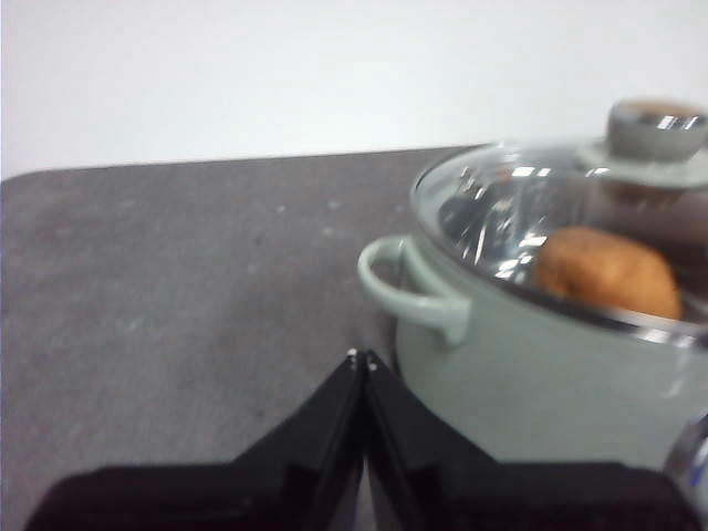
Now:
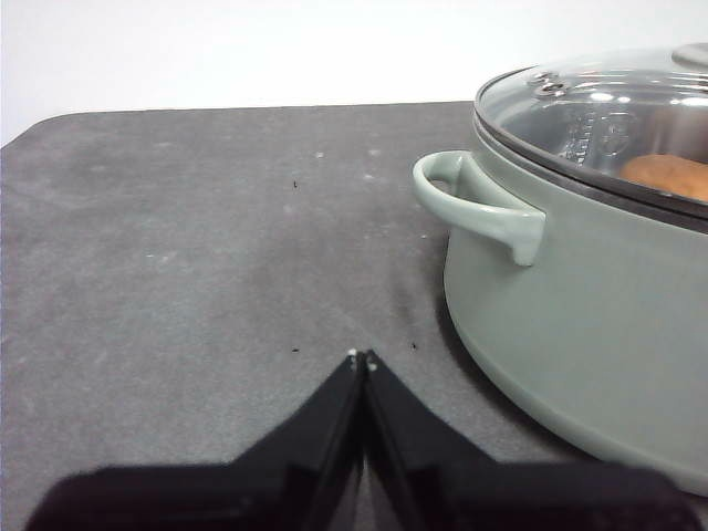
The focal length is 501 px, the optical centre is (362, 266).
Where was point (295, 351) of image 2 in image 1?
[261, 414]
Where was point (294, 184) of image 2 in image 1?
[257, 241]
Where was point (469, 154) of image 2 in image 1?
[409, 238]
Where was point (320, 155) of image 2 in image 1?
[282, 209]
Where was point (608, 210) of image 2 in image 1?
[516, 305]
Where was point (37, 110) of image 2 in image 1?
[0, 167]
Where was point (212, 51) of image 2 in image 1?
[175, 108]
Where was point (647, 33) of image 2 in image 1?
[581, 85]
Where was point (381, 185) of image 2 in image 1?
[339, 240]
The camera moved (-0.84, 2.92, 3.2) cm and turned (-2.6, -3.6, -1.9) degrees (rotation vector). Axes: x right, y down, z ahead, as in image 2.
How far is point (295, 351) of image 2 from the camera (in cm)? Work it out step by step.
In image 1: (261, 414)
Lens distortion: small
Without the rotation = (261, 414) rotated by (2.6, 3.6, 1.9) degrees = (290, 385)
Parallax in y = 385 - 351 = 34 px
Pixels from centre = 385 - 266 = 119 px
Depth = (focal length · move down - pixels from centre · move ahead) / parallax = (501 · 2.92 - 119 · 3.2) / 34 = (1462.92 - 380.8) / 34 = 1082.12 / 34 = 31.8 cm
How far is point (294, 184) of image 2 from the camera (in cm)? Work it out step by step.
In image 1: (257, 241)
Lens distortion: small
Without the rotation = (257, 241) rotated by (2.6, 3.6, 1.9) degrees = (290, 216)
Parallax in y = 216 - 184 = 32 px
Pixels from centre = 216 - 266 = -50 px
Depth = (focal length · move down - pixels from centre · move ahead) / parallax = (501 · 2.92 - (-50) · 3.2) / 32 = (1462.92 - (-160)) / 32 = 1622.92 / 32 = 50.7 cm
